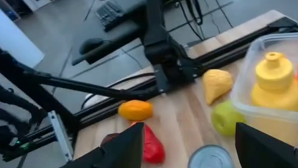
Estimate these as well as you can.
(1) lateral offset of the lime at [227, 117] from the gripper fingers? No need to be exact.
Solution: 10 centimeters to the right
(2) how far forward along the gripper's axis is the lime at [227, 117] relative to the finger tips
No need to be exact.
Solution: approximately 26 centimeters
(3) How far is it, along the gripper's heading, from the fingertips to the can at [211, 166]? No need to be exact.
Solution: approximately 20 centimeters
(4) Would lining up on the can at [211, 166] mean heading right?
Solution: yes
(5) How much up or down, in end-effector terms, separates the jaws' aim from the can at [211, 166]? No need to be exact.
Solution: 20 centimeters down
